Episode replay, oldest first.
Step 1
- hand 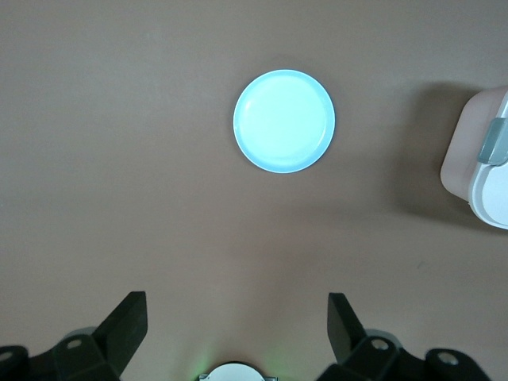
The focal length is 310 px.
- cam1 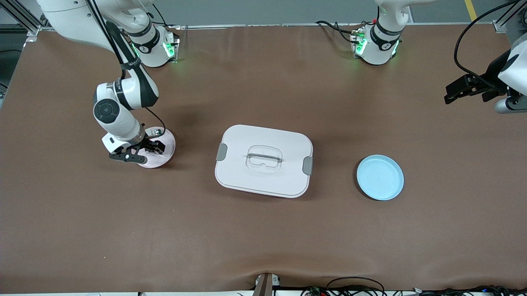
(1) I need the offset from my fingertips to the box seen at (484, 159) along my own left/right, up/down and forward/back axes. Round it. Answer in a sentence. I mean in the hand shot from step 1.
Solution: Expressed in the hand's own frame, the displacement to the box seen at (484, 159) is 13 in right, 3 in up and 11 in forward.
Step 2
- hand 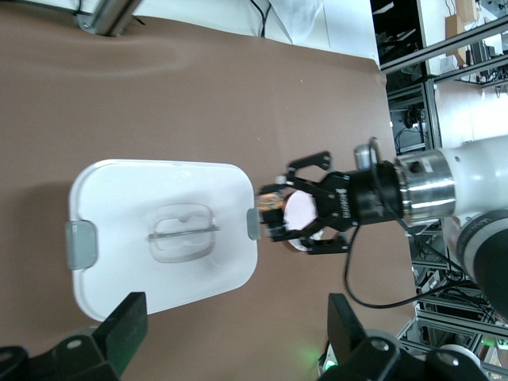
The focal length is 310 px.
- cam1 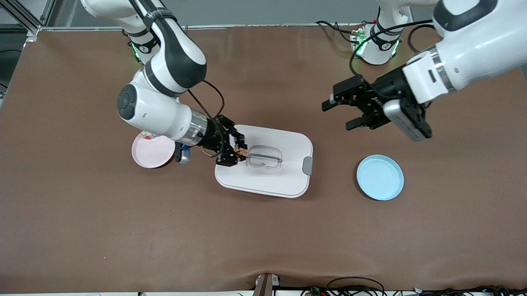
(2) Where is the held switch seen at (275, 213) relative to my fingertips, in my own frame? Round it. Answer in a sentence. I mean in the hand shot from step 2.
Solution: In the tool frame, the held switch seen at (275, 213) is offset from the fingertips by 1 in right, 0 in up and 11 in forward.
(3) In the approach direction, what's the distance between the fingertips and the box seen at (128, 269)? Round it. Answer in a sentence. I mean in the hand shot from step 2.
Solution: For the fingertips to be even with the box seen at (128, 269), the arm must advance 11 in.
